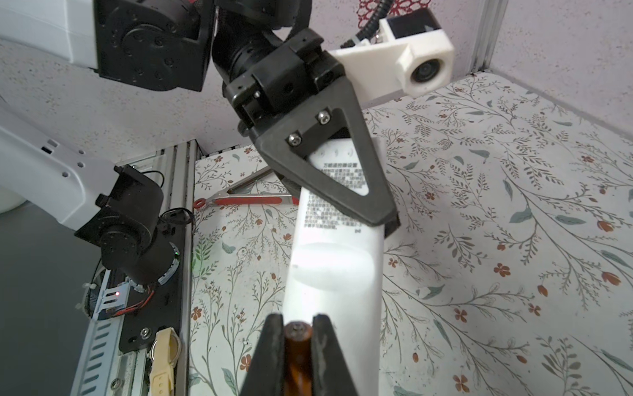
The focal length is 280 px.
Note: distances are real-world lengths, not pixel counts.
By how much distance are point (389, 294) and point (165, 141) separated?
55.3 centimetres

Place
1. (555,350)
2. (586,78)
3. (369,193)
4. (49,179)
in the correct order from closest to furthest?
(369,193) → (49,179) → (555,350) → (586,78)

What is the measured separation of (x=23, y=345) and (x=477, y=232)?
61.1 centimetres

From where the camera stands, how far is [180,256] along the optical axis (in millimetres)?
416

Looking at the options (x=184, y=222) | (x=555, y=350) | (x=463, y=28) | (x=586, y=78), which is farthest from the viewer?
(x=463, y=28)

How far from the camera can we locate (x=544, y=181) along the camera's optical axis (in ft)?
1.451

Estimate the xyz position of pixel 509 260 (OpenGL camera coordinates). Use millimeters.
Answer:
(233, -69, -371)

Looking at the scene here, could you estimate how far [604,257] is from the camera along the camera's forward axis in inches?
14.20

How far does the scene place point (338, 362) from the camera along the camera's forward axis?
0.076 m

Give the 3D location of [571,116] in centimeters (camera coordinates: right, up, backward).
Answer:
(45.8, 14.1, -53.2)

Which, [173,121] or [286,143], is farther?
[173,121]

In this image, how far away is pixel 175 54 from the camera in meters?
0.190

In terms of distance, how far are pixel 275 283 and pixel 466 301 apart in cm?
22.6

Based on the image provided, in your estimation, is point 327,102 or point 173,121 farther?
point 173,121

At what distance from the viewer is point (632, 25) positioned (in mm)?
455

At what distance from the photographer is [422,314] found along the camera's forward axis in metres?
0.341

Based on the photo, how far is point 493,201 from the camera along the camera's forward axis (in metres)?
0.428

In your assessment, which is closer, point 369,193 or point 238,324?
point 369,193

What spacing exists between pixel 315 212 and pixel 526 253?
1.111ft

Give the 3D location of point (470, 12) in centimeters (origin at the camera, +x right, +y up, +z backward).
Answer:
(36.0, 40.7, -65.0)

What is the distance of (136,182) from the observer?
0.324 m

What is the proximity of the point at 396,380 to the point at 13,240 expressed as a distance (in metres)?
0.660

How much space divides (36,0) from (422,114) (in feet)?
1.929
